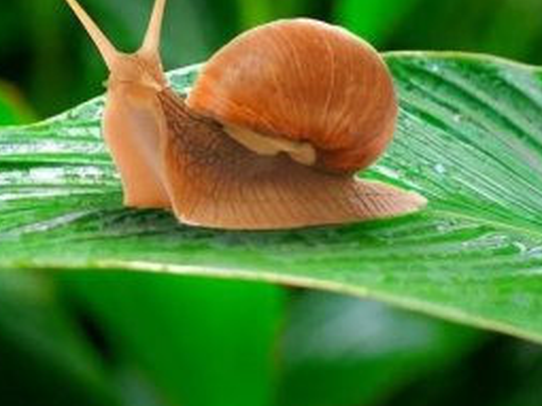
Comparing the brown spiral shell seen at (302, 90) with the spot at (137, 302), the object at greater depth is the spot at (137, 302).
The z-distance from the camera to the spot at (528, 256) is 0.352 m.
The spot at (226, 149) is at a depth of 0.403 m.
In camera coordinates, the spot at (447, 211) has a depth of 0.370 m.
